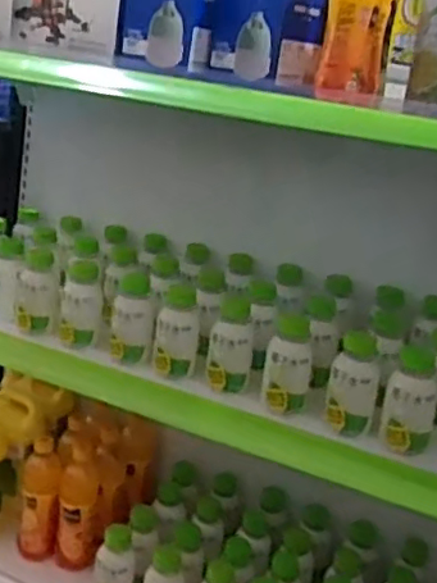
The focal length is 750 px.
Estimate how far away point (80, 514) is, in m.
1.206
